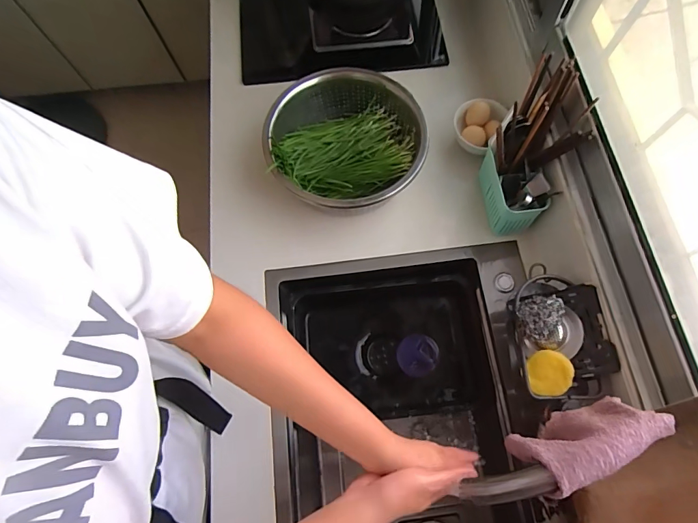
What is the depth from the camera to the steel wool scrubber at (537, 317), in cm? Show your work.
Edges: (540, 295), (540, 346)
Real span across the line of sight: about 6.8 cm
Span in pixels = 346 - 295 = 51 px
Focal length: about 400 px
Distance from the camera = focal length * real span / span in pixels = 400 * 6.8 / 51 = 53.3 cm
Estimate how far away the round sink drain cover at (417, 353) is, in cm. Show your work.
Edges: (417, 334), (417, 378)
Real span across the line of sight: about 8.8 cm
Span in pixels = 378 - 334 = 44 px
Distance from the camera = focal length * real span / span in pixels = 400 * 8.8 / 44 = 80.0 cm
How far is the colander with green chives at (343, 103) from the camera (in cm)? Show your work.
Edges: (262, 138), (428, 138)
Real span across the line of sight: about 29.6 cm
Span in pixels = 428 - 262 = 166 px
Distance from the camera = focal length * real span / span in pixels = 400 * 29.6 / 166 = 71.3 cm
